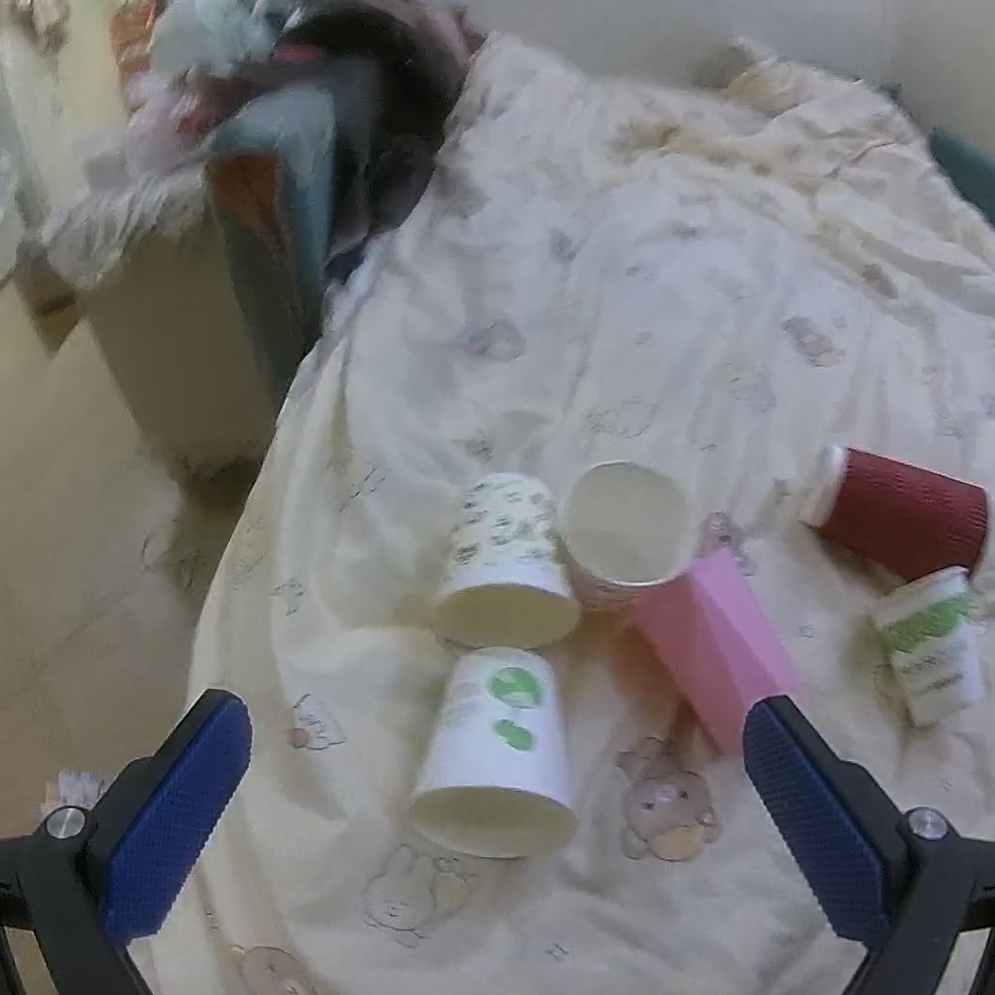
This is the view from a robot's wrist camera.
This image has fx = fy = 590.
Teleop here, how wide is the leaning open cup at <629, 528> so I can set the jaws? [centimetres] The span of the leaning open cup at <629, 528> from edge to edge is 6.8 cm.
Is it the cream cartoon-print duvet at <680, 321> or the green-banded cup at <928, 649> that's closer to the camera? Of the green-banded cup at <928, 649> and the cream cartoon-print duvet at <680, 321>, the one nearer the lens is the green-banded cup.
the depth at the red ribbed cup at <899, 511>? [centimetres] From the viewpoint of this photo, the red ribbed cup at <899, 511> is 30.8 cm away.
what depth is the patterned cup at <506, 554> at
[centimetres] The range from the camera to the patterned cup at <506, 554> is 27.1 cm.
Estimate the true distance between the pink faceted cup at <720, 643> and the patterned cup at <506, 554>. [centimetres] As the crow flies, the pink faceted cup at <720, 643> to the patterned cup at <506, 554> is 11.2 cm.
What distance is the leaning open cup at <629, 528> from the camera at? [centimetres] The z-distance from the camera to the leaning open cup at <629, 528> is 28.3 cm.
